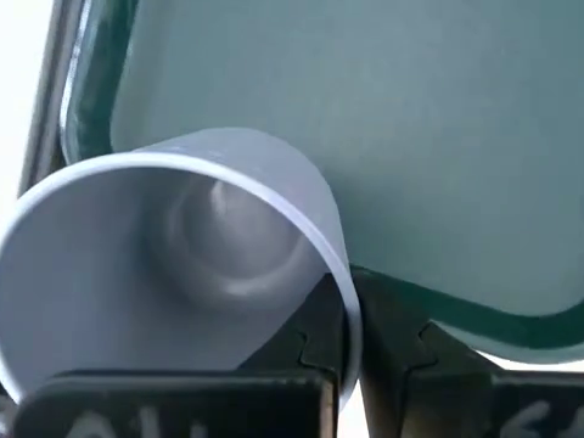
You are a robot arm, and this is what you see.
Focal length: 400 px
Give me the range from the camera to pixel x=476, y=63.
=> Roughly 22.2 cm.
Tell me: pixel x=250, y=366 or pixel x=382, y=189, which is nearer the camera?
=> Pixel x=250, y=366 is nearer.
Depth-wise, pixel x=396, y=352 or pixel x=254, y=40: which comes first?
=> Going with pixel x=396, y=352.
